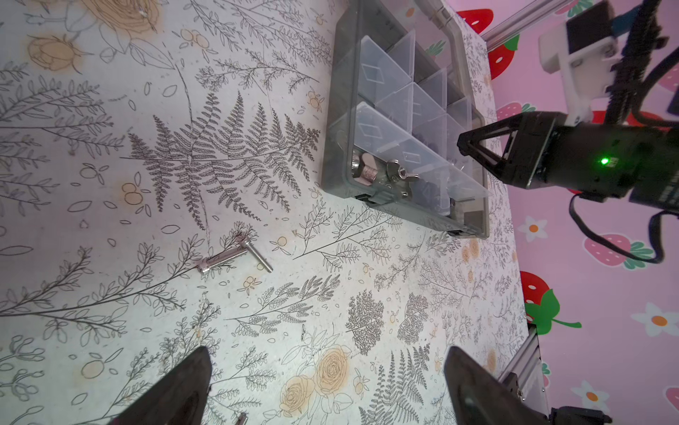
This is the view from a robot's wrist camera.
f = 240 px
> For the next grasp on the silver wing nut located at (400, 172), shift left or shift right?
Right
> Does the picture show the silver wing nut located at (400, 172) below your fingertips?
No
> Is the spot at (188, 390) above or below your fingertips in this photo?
Below
